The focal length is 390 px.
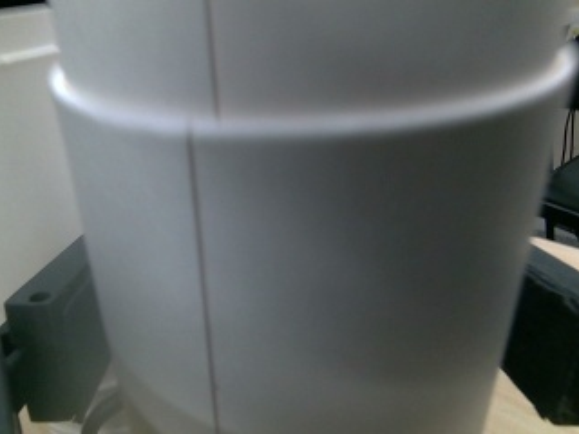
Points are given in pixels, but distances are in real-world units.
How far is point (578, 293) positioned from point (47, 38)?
0.135 m

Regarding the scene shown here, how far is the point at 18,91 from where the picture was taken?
0.101 meters

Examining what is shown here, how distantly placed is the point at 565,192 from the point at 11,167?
1.029 metres

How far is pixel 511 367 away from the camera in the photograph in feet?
0.264

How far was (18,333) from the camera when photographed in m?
0.062

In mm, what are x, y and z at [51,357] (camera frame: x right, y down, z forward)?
(-41, 24, 64)

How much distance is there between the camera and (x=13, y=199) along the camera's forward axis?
0.108 meters

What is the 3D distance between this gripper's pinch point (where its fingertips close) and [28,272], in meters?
0.081

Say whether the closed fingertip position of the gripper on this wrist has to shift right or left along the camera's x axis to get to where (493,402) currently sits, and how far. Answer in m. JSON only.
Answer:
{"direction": "right", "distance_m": 0.131}

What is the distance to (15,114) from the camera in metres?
0.102

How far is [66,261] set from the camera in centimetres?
7.3

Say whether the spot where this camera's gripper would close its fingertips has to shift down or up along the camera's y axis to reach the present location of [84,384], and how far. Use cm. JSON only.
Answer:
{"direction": "down", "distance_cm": 2.5}

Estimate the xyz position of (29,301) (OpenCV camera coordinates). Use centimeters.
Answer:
(-4.3, 1.4, 6.2)

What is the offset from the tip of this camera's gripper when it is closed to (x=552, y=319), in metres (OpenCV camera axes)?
(0.046, 0.011, -0.042)

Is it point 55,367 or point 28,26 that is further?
point 28,26

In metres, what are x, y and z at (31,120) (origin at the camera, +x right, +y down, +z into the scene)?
(-0.073, -0.027, 0.104)

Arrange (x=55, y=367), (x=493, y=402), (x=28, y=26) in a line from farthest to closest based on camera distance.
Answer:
(x=493, y=402) > (x=28, y=26) > (x=55, y=367)

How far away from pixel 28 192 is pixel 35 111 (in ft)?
0.078

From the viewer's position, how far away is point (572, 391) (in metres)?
0.070

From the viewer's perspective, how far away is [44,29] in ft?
0.338

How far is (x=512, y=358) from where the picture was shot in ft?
0.262

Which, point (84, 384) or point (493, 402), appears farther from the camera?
point (493, 402)

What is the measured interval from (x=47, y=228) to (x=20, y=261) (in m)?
0.014

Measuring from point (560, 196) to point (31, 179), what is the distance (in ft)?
3.285

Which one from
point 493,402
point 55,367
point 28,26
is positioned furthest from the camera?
point 493,402

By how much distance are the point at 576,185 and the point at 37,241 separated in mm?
1061
